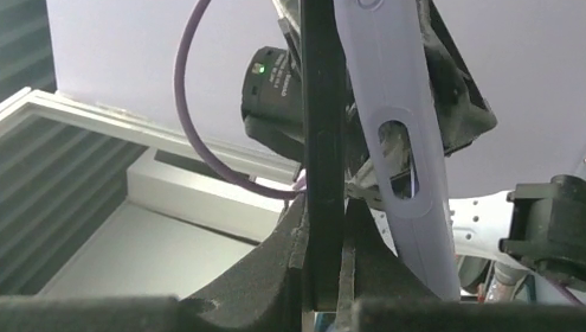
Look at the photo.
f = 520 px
Query: Along the viewing direction, how far away is the point at 11,2?
A) 4708 mm B) 2480 mm
Result: B) 2480 mm
Query: How far off is the point at 385,289 from whoever took this picture?
A) 52 mm B) 81 mm
Result: B) 81 mm
Query: Tell me if the point at 190,68 is beyond 500 mm from the camera.
A) Yes B) No
Result: A) Yes
Query: which one closer to camera, the point at 121,127 or the point at 293,10?
A) the point at 293,10 B) the point at 121,127
Result: A) the point at 293,10
Query: please estimate depth for the point at 314,248
A) 104 mm B) 61 mm
Result: A) 104 mm
Query: Find the distance between the point at 190,68 and the point at 314,248.
A) 1251 mm B) 2052 mm C) 763 mm
Result: C) 763 mm
Query: So is the point at 186,260 further from the camera than 6000 mm, would you say?
A) Yes B) No
Result: B) No
